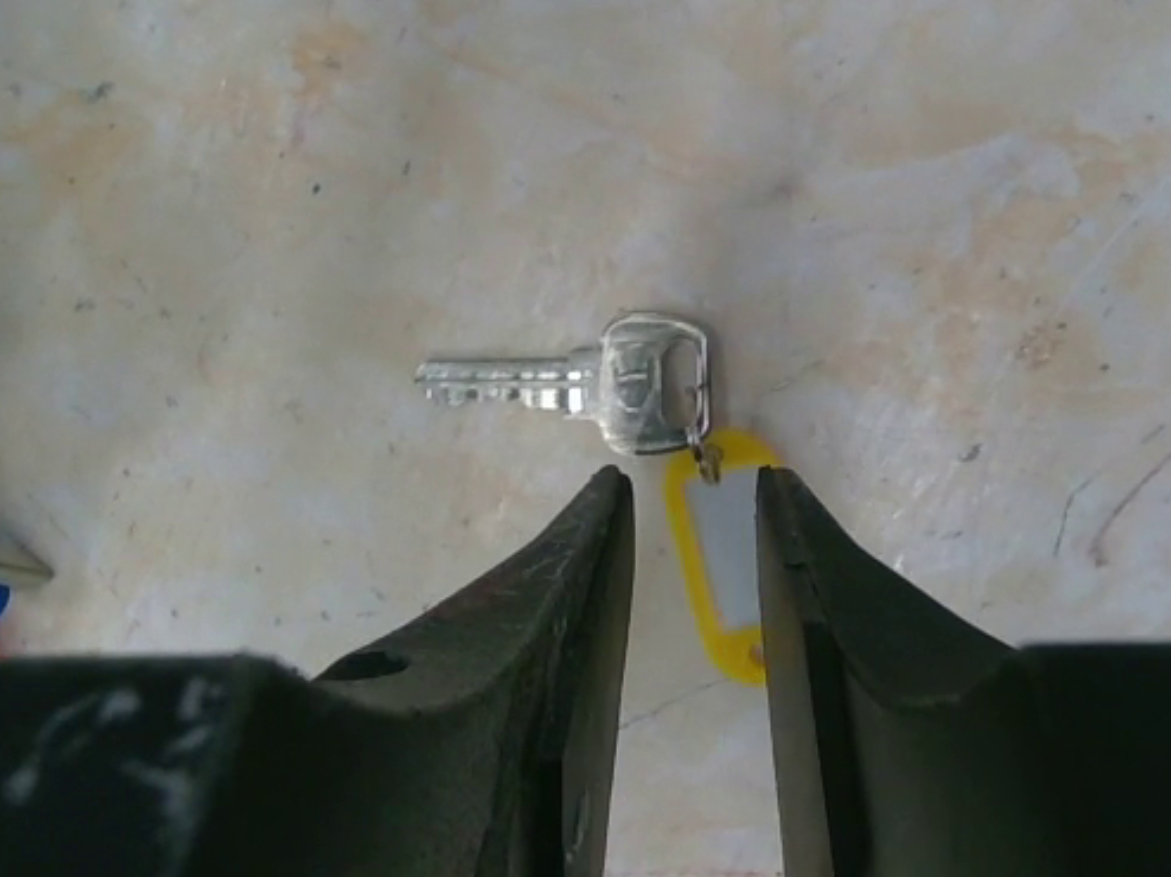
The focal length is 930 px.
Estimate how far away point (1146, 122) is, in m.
0.158
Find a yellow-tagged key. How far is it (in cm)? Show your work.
Location: (709, 515)
Edge pixels: (709, 657), (724, 430)
Apparent size = sqrt((724 - 709)**2 + (657 - 430)**2) = 227 px
Actual size ~ 4.3 cm
Depth = focal length * actual size / apparent size = 930 * 4.3 / 227 = 17.6 cm
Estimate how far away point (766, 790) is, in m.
0.177
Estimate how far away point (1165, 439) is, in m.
0.166
